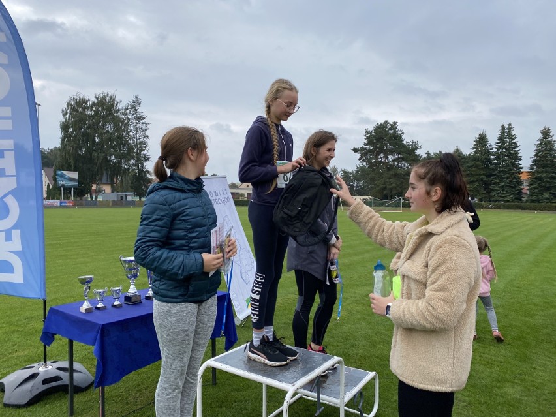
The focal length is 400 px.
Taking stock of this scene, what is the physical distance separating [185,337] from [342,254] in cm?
1046

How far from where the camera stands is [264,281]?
3.05 metres

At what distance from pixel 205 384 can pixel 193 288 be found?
2.16 metres

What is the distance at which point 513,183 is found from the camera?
61.0m

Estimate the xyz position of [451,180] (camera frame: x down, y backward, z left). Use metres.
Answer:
(-0.14, -2.00, -0.87)

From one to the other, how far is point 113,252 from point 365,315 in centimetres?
876

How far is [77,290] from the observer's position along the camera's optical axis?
24.9 ft

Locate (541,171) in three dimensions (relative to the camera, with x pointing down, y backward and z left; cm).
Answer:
(-555, -5962, -3931)

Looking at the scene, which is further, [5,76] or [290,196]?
[5,76]

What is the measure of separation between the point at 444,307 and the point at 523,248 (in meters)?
15.8

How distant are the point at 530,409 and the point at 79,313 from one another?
400cm

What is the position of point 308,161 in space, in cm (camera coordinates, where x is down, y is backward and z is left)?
(-39, -331, -26)

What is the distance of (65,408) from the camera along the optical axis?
3395 millimetres

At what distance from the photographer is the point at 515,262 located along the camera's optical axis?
11.9 metres

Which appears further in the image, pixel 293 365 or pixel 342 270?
pixel 342 270

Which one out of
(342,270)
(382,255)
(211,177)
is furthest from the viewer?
(382,255)

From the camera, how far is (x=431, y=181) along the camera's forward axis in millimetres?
2014

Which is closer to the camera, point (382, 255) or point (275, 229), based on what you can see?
point (275, 229)

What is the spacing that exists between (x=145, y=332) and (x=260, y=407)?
4.12ft

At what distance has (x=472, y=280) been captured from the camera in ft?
6.02

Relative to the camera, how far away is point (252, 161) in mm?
2936

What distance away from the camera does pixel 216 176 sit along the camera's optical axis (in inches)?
222

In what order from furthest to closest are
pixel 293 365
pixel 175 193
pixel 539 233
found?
1. pixel 539 233
2. pixel 293 365
3. pixel 175 193
